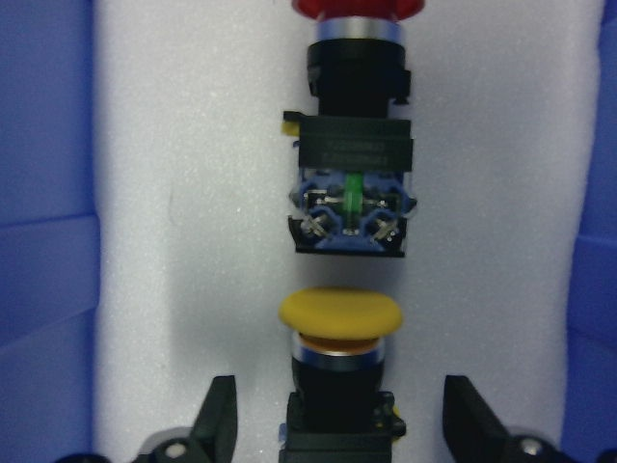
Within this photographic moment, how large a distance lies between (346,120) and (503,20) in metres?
0.073

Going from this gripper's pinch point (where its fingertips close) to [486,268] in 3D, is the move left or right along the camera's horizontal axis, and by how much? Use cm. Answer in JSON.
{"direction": "right", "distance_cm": 5.0}

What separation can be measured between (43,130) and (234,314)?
0.084 meters

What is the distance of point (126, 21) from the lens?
151 mm

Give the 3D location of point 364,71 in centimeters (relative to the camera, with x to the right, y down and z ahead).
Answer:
(1.5, -4.5, 12.4)

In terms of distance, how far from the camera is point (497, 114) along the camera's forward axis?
15.4 centimetres

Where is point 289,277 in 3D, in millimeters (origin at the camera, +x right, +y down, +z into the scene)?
(-8, 16, 160)

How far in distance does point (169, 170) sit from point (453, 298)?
0.362 feet

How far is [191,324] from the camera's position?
0.529 ft

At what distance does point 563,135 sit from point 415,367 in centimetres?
9.7

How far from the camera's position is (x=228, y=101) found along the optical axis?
0.154 meters

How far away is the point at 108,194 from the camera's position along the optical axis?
0.513ft

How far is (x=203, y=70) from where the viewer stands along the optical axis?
0.501ft

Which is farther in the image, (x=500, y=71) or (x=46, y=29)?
(x=500, y=71)

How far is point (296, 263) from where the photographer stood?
0.523 ft

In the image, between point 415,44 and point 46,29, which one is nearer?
point 46,29

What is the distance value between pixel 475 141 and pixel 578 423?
0.344ft

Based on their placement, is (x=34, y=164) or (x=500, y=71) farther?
(x=500, y=71)

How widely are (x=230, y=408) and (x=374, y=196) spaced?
7.4cm

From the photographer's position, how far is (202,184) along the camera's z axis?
156 millimetres

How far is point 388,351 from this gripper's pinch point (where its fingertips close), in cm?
2.1

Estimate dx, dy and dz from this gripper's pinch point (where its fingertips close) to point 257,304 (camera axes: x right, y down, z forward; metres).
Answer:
(-0.032, -0.032, 0.000)

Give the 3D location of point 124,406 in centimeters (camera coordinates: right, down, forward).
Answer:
(-6.8, 6.4, 16.4)

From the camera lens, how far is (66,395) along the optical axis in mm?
146
